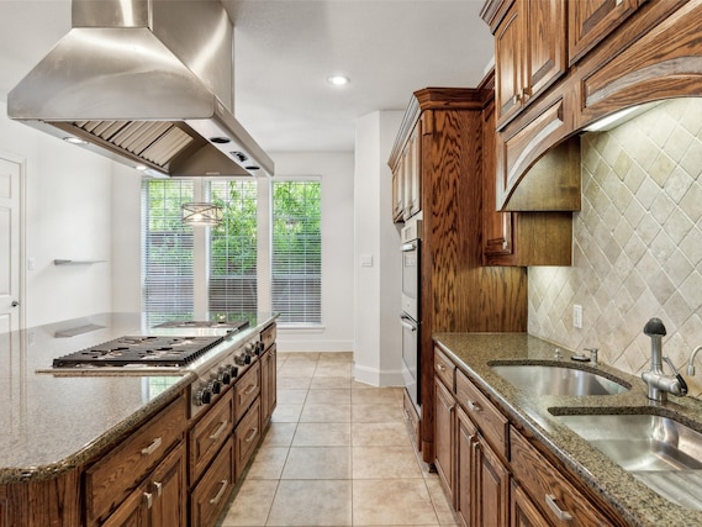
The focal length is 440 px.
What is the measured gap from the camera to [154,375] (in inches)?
59.2

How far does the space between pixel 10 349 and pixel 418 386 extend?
212 cm

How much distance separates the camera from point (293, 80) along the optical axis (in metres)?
3.87

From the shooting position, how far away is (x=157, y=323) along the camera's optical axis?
2.77m

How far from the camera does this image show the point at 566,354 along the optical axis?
2.00m

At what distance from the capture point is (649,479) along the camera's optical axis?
1.04 meters

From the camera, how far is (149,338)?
7.05 feet

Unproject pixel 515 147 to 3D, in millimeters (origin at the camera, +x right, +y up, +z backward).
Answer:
(634, 448, -1694)

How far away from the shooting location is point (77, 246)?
5314 millimetres

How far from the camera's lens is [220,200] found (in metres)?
6.22

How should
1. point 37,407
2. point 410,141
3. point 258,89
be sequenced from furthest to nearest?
point 258,89 > point 410,141 > point 37,407

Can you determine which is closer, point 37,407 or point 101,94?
point 37,407

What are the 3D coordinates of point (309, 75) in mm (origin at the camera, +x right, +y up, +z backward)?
(-360, 1611, -3770)

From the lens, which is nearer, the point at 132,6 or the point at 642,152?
the point at 642,152

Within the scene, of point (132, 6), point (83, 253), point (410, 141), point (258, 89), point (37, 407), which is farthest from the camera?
point (83, 253)

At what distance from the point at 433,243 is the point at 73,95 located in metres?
1.89

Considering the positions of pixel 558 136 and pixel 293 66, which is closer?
pixel 558 136

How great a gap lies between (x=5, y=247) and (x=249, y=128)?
2.74 meters

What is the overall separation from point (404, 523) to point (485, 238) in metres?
1.56

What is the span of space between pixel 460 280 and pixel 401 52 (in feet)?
6.24

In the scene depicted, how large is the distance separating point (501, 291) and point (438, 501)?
122cm

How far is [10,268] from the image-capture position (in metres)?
4.27

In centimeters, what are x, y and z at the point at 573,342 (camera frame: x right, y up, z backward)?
(105, -37, -207)
